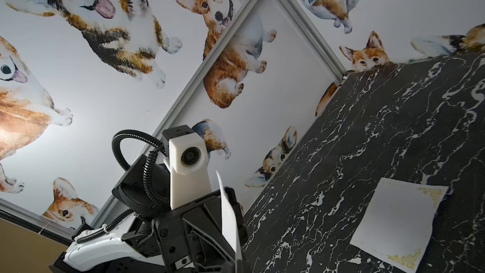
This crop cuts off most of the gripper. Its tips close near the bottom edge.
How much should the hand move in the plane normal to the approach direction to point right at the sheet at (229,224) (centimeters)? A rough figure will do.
left 1 centimeter; down 4 centimeters
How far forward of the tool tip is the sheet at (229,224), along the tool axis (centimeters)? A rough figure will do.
7 centimeters
